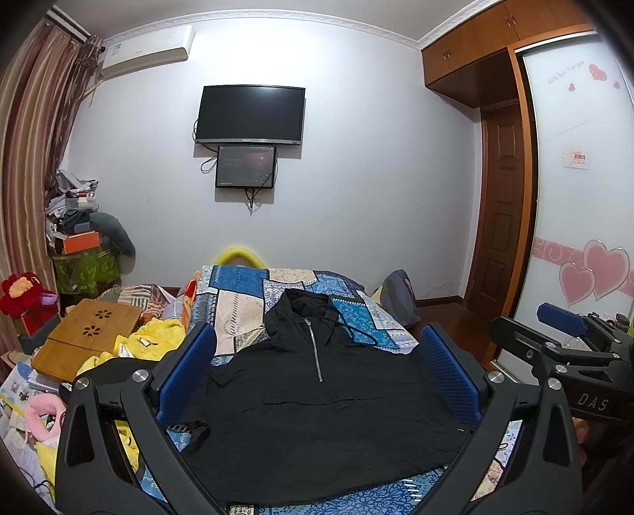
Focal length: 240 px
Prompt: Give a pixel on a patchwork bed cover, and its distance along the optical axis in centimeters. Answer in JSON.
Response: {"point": [238, 301], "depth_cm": 80}

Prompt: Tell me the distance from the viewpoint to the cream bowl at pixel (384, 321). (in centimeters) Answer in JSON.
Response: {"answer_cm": null}

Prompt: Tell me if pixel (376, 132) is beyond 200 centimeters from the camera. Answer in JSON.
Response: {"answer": false}

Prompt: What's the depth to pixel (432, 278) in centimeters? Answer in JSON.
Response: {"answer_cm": 208}

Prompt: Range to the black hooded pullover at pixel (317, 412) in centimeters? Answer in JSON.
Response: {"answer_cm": 37}

